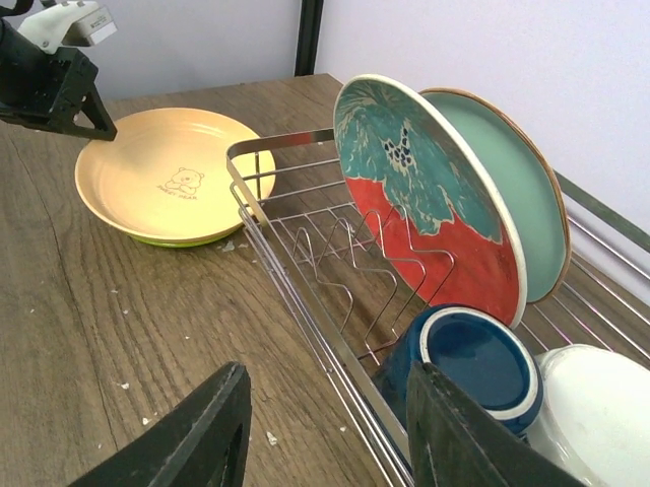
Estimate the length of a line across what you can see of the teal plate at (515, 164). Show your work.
Actual span: about 15.0 cm
Edges: (466, 92), (562, 279)
Apparent span = sqrt((562 - 466)^2 + (279 - 92)^2) = 210 px
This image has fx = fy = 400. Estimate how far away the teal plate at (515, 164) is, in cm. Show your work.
Depth = focal length * actual span / apparent span = 400 * 15.0 / 210 = 28.6 cm
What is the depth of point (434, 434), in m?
0.079
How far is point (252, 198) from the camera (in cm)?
30.1
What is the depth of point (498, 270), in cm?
26.2
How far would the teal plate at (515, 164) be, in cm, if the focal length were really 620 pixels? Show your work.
Depth = focal length * actual span / apparent span = 620 * 15.0 / 210 = 44.3 cm
